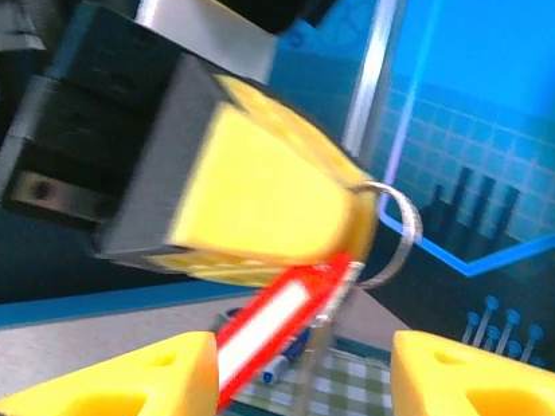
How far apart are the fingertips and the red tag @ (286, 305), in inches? The gap is 0.6in.
